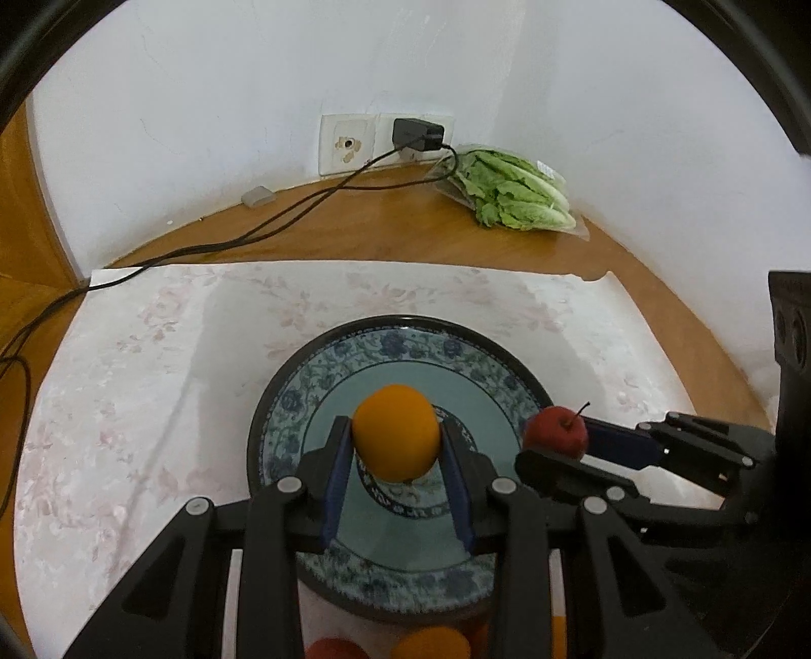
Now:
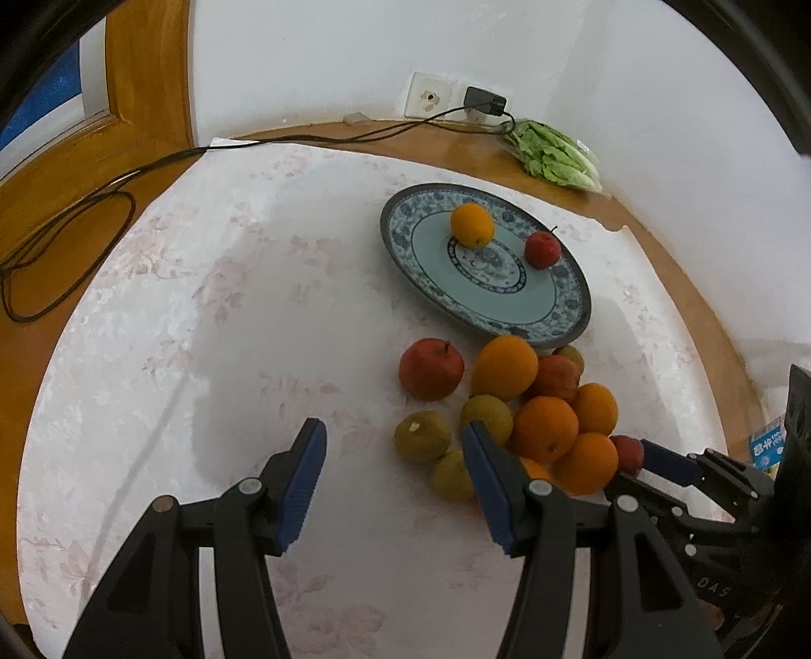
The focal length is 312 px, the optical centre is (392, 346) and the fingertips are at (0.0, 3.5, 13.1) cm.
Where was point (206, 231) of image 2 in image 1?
[83, 456]
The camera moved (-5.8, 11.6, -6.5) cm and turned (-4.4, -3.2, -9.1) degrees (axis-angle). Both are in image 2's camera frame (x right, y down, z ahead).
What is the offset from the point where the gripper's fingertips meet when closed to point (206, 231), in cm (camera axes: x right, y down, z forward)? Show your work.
In image 1: (83, 456)
Lens distortion: too large to triangulate
Depth by eye: about 19.1 cm
Right of the camera: about -13.8 cm
Down from the camera: about -8.6 cm
Offset = (right, down, depth) - fingertips = (-13.8, -8.6, 19.1) - (0.0, 3.5, 13.1) = (-13.8, -12.1, 6.0) cm
Between the fingers? no
